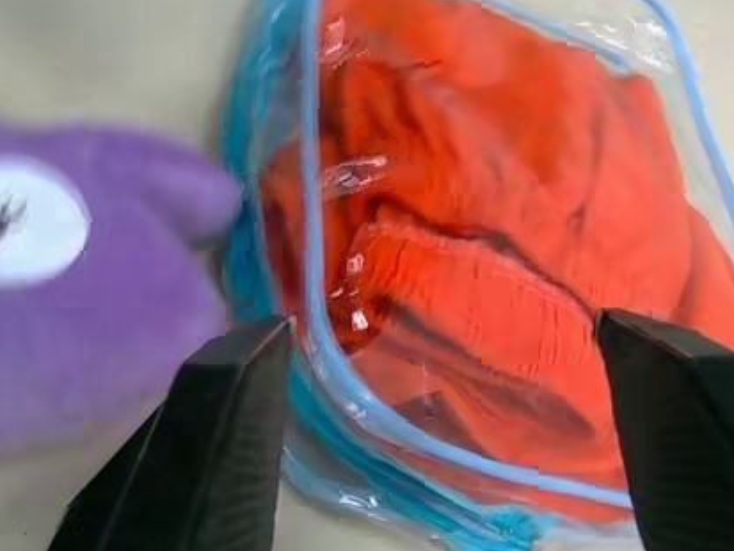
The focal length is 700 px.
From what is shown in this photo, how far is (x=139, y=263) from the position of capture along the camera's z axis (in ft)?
0.494

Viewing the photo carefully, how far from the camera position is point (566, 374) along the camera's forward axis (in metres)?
0.177

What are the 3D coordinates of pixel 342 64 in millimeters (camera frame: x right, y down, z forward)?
(-7, -64, 214)

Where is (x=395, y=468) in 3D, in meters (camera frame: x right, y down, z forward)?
(0.006, 0.043, 0.157)

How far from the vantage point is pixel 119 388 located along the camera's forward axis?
0.145m

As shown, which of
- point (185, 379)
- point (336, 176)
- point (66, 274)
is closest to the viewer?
point (185, 379)

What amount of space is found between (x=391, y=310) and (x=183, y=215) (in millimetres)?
53

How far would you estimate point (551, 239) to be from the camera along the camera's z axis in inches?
7.92

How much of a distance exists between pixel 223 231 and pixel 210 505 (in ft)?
0.404

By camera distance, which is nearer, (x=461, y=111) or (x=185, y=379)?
(x=185, y=379)

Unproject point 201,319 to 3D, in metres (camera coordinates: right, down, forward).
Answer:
(-0.036, 0.010, 0.155)

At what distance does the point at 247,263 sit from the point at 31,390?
0.059m

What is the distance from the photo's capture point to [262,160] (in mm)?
191

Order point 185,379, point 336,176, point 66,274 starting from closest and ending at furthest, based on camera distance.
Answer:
point 185,379, point 66,274, point 336,176

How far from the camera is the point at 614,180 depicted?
0.227 m

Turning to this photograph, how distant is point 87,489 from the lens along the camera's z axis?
66mm

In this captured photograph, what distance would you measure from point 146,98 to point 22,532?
132mm

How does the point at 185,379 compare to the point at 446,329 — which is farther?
the point at 446,329

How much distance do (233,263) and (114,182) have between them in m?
0.038

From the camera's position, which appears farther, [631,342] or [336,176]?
[336,176]

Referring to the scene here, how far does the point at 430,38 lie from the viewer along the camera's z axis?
0.774 ft

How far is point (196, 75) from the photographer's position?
235 mm

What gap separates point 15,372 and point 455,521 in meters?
0.101
